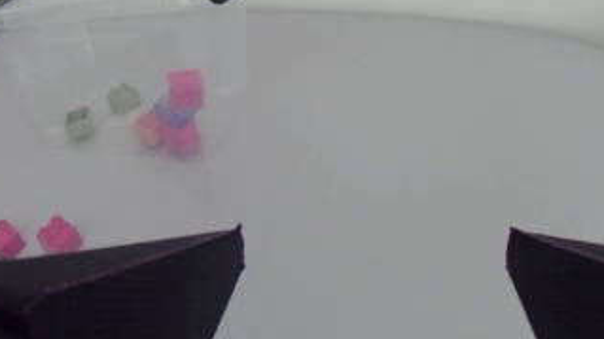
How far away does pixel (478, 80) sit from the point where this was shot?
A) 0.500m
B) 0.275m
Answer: A
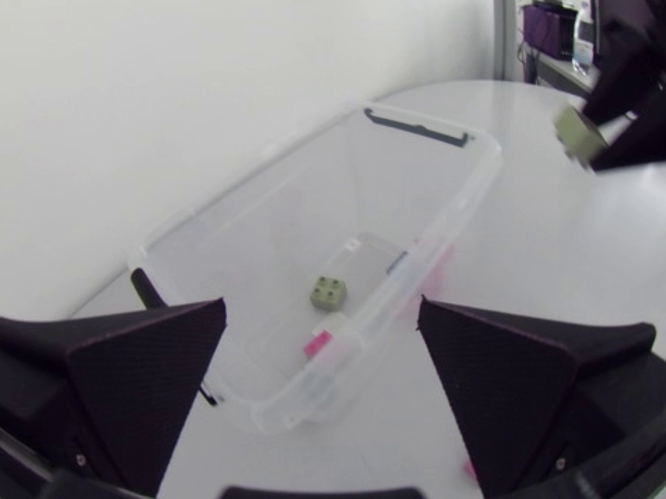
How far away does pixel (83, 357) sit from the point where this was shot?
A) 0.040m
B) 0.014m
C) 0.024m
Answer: A
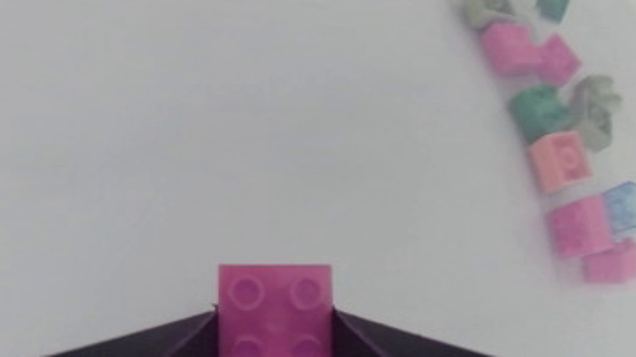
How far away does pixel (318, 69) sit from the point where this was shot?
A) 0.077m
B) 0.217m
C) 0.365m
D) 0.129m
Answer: B
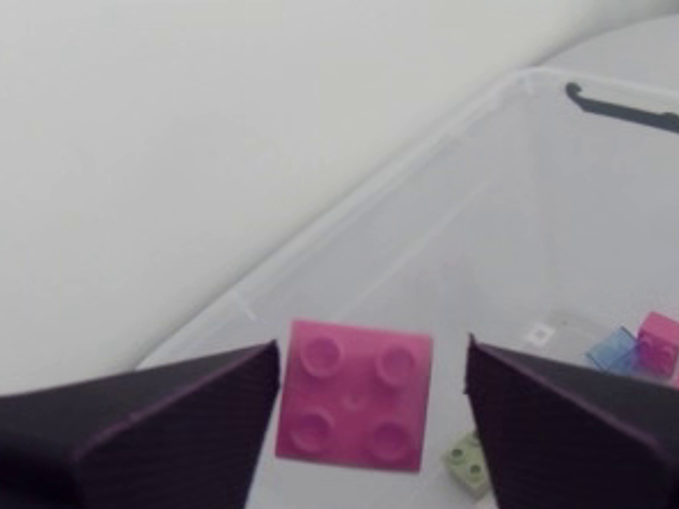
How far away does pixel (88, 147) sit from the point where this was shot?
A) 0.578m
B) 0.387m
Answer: B
